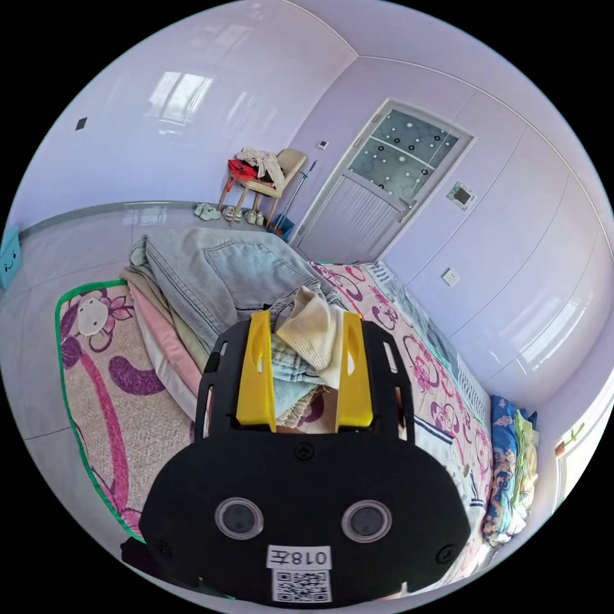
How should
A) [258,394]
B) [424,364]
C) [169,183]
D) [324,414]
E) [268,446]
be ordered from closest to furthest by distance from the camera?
[268,446] < [258,394] < [324,414] < [424,364] < [169,183]

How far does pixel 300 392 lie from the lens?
21.0 centimetres

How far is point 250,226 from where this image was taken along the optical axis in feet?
6.087

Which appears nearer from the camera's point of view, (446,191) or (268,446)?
(268,446)

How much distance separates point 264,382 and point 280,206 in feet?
7.088

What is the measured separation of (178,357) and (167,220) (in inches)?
69.44

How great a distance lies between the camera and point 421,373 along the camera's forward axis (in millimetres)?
573

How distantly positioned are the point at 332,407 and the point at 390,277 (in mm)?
1134

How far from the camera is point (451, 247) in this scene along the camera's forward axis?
1026 mm

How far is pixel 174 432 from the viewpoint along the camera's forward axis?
148mm

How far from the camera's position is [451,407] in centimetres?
53.3

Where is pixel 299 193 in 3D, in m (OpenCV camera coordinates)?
(-0.100, -1.271, 1.677)

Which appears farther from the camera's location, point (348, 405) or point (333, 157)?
point (333, 157)

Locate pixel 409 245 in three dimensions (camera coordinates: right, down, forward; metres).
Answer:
(0.782, -0.526, 1.224)

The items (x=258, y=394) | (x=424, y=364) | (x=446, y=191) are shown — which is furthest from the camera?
(x=446, y=191)

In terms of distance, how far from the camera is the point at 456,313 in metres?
1.095

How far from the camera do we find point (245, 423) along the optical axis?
0.061m

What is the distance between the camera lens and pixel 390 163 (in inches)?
43.73

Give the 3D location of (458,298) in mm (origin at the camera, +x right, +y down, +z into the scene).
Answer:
(1118, -107, 1069)

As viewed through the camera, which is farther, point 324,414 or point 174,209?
point 174,209

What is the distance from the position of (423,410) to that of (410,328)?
1.482 ft

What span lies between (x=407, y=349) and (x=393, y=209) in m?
1.191

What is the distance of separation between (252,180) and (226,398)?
1.854 m
